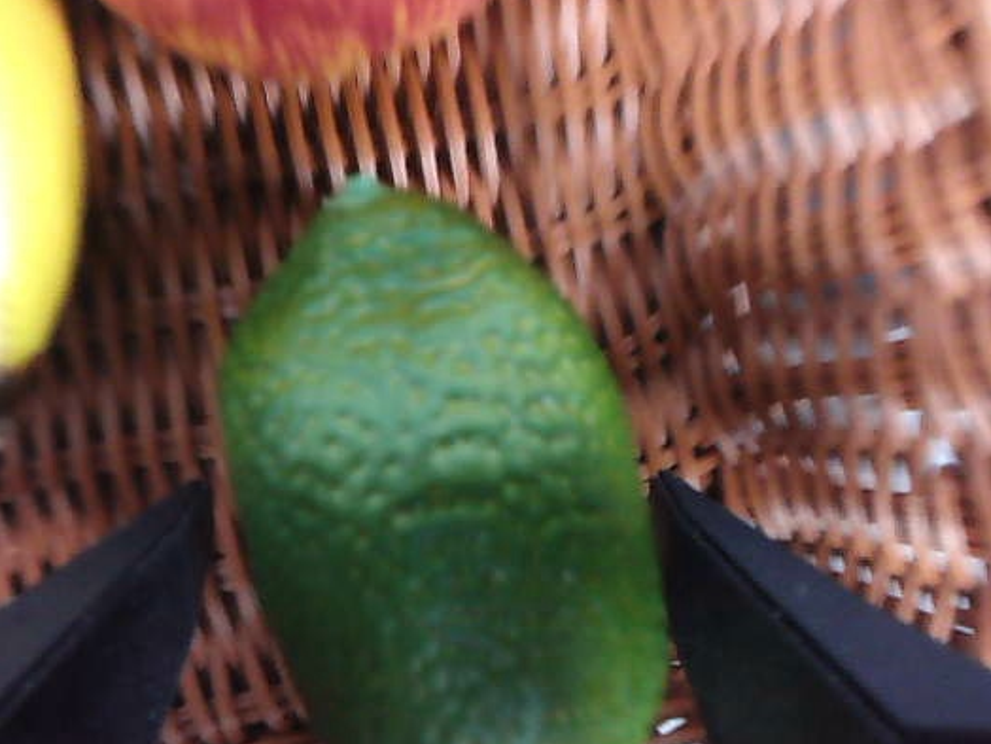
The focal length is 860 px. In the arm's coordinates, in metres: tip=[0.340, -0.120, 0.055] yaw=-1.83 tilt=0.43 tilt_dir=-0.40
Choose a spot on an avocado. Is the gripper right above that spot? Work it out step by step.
Avocado: at (439, 472)
Where the gripper would land: (440, 501)
Gap right in the image ≈ -0.002 m
Gap up in the image ≈ 0.008 m
Image right, in the arm's axes = (cos(yaw), sin(yaw)) = (cos(-1.83), sin(-1.83)) = (-0.256, -0.967)
Image up, in the arm's axes = (-sin(yaw), cos(yaw)) = (0.967, -0.256)
Move = gap right × image right + gap up × image up = -0.002 × (-0.256, -0.967) + 0.008 × (0.967, -0.256) = (0.008, 0.000) m
New position = tip + move = (0.340, -0.120) + (0.008, 0.000) = (0.348, -0.120) m
Length of the move = √(0.008² + 0.000²) = 0.008 m
Lined up (within 0.02 m)? 0.008 < 0.02, so yes
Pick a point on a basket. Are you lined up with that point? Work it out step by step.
Basket: at (799, 220)
Where the gripper would land: (440, 501)
Gap right in the image ≈ 0.054 m
Gap up in the image ≈ 0.040 m
Image right, in the arm's axes = (cos(yaw), sin(yaw)) = (cos(-1.83), sin(-1.83)) = (-0.256, -0.967)
Image up, in the arm's axes = (-sin(yaw), cos(yaw)) = (0.967, -0.256)
Move = gap right × image right + gap up × image up = 0.054 × (-0.256, -0.967) + 0.040 × (0.967, -0.256) = (0.025, -0.062) m
New position = tip + move = (0.340, -0.120) + (0.025, -0.062) = (0.365, -0.182) m
Length of the move = √(0.025² + (-0.062)²) = 0.067 m
Lined up (within 0.02 m)? 0.067 ≥ 0.02, so no
